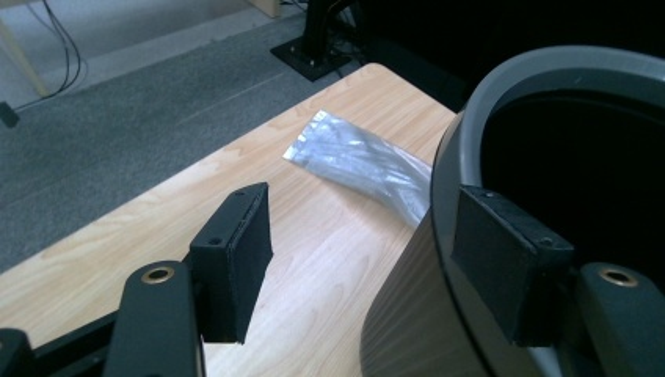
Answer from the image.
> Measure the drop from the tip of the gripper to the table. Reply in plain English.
The drop is 28.1cm.
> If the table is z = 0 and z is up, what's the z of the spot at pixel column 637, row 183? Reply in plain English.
It's 21.8cm up.
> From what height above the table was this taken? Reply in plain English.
It's 37.5cm up.
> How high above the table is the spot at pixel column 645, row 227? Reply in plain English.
Its height is 19.8cm.
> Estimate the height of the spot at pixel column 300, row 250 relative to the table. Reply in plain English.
It's 0.0cm up.
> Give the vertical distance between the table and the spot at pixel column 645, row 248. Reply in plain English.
Its height is 18.8cm.
